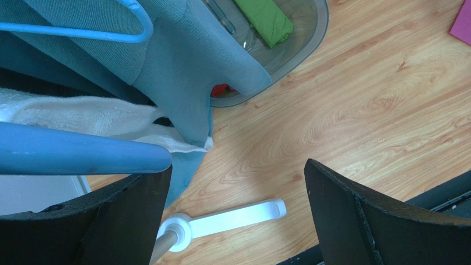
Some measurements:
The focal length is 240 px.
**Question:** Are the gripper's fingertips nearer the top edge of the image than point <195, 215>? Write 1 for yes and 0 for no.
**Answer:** 1

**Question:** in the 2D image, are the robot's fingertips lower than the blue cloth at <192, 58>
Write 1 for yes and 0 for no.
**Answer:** 1

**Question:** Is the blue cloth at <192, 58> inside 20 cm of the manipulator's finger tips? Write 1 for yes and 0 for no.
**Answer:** 1

